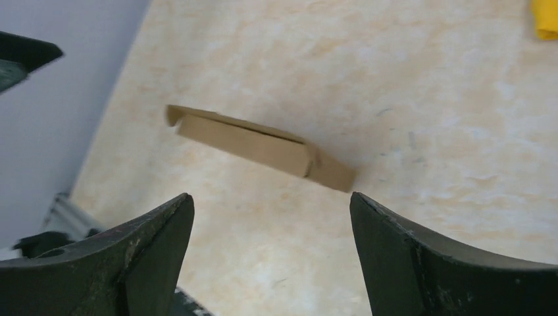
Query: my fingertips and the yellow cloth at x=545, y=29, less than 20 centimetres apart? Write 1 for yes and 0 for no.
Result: 0
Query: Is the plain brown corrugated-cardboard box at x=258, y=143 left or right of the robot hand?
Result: left
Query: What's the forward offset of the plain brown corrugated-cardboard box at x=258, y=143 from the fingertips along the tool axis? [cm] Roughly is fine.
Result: 13
